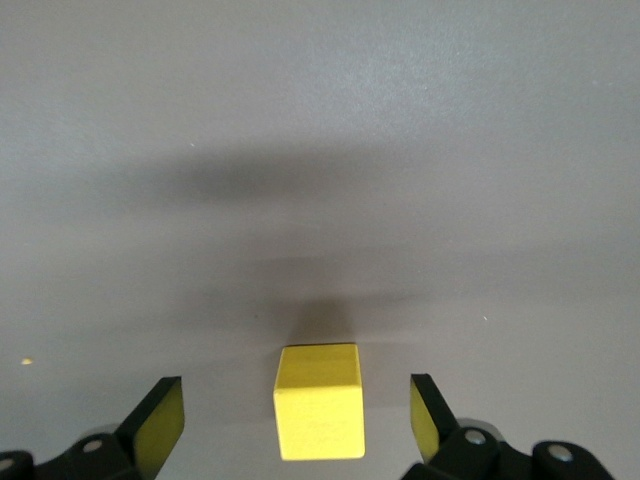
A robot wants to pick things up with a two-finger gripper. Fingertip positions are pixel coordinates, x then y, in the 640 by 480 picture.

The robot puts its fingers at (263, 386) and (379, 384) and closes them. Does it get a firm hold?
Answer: Yes

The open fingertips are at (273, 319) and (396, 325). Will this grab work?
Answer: No

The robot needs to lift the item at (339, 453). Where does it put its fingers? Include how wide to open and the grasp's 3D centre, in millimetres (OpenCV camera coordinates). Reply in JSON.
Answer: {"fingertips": [[265, 394], [377, 390]], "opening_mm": 73, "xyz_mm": [-1, 98, 250]}

